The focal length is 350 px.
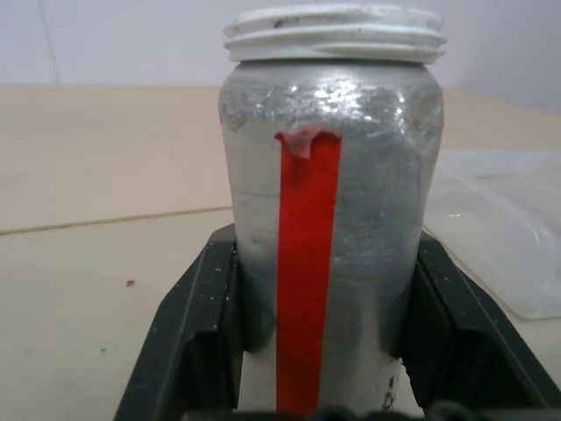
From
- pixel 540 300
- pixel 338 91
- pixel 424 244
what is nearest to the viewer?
pixel 338 91

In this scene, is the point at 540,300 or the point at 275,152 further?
the point at 540,300

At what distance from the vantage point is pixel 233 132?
0.209 feet

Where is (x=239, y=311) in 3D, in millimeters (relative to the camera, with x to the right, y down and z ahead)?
(-9, 21, 73)

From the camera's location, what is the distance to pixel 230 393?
2.54 inches

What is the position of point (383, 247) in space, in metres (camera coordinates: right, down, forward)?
(0.018, 0.006, 0.061)

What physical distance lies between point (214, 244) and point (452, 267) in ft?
0.163

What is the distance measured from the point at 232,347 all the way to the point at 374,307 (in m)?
0.027

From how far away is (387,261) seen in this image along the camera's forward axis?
62 millimetres

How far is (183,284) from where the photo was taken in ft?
0.218

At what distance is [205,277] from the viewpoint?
6.7 cm

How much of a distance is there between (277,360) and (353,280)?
0.078ft

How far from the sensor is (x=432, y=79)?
6.2 centimetres

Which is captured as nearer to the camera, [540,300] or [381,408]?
[381,408]

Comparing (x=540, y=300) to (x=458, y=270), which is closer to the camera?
(x=458, y=270)

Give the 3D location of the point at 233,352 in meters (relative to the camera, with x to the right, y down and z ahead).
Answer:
(-0.009, 0.026, 0.064)

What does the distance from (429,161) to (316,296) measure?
1.25 inches

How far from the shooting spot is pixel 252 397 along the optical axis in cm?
8.3

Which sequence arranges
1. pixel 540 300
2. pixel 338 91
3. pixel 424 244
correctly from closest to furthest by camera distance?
pixel 338 91
pixel 424 244
pixel 540 300

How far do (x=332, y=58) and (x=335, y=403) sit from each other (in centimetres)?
6.9

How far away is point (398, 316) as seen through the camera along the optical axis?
0.069 m

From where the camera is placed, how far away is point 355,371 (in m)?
0.072

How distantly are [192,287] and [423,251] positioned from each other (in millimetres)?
48
